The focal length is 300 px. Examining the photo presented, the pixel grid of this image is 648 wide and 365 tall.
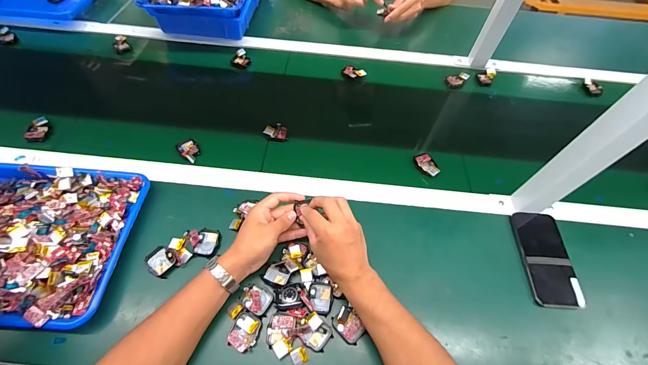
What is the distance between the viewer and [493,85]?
2.485 feet

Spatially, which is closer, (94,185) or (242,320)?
(242,320)

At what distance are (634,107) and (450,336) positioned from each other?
36.9cm

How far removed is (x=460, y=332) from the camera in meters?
0.43

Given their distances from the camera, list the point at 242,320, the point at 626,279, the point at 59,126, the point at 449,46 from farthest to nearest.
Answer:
the point at 449,46 > the point at 59,126 > the point at 626,279 > the point at 242,320

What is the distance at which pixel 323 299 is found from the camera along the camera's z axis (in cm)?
44.4

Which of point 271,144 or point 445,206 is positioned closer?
point 445,206

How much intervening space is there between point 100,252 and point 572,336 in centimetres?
71.1

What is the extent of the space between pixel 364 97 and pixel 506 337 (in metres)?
0.97

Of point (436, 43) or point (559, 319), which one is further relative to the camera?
point (436, 43)

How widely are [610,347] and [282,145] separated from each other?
619 millimetres

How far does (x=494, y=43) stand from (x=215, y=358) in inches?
33.50

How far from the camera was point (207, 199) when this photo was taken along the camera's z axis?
526mm

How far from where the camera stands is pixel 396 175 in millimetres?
620

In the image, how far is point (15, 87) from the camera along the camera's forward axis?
91.4 cm

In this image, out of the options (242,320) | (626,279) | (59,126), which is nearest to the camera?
(242,320)

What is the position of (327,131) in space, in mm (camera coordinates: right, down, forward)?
(15, -194, 1134)

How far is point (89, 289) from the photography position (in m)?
0.41

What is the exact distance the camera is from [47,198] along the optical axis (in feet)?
1.56

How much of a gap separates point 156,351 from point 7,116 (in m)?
0.65

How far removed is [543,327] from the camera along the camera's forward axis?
1.439 ft

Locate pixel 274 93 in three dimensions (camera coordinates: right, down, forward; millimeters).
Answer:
(-157, -279, 935)

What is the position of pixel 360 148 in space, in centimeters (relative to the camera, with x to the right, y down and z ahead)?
(7.8, -7.3, 63.1)
